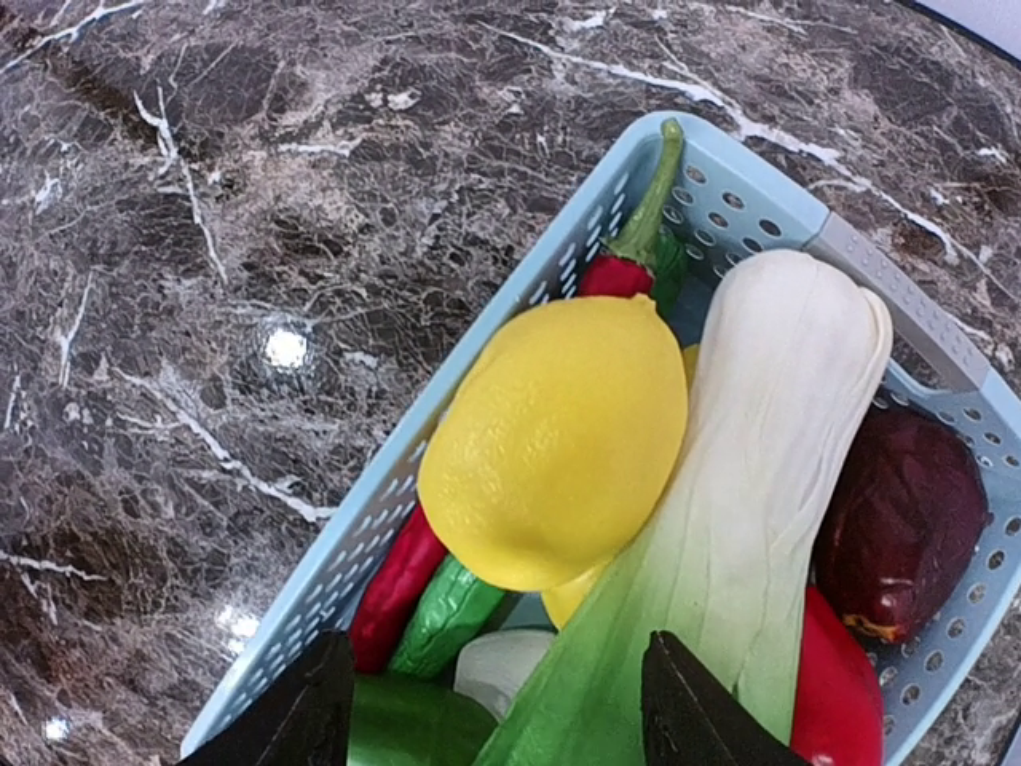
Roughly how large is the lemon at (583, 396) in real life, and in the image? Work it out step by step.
Actual size: about 8.4 cm
Edges: (484, 580), (639, 295)
Apparent size = sqrt((639 - 484)^2 + (580 - 295)^2) = 324 px
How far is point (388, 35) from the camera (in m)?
0.249
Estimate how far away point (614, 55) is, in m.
0.236
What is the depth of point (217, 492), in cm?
24.1
